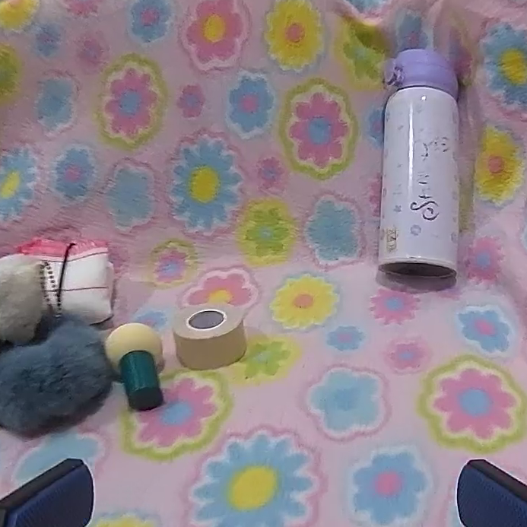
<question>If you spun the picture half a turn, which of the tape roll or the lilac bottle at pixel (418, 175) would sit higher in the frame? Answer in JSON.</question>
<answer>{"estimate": "the tape roll"}</answer>
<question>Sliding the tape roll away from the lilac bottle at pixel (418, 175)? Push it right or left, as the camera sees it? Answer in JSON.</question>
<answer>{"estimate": "left"}</answer>
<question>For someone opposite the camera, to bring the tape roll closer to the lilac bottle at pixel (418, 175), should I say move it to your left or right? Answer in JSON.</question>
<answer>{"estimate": "left"}</answer>
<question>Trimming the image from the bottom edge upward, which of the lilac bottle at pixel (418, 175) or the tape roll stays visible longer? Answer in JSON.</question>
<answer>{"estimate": "the lilac bottle"}</answer>
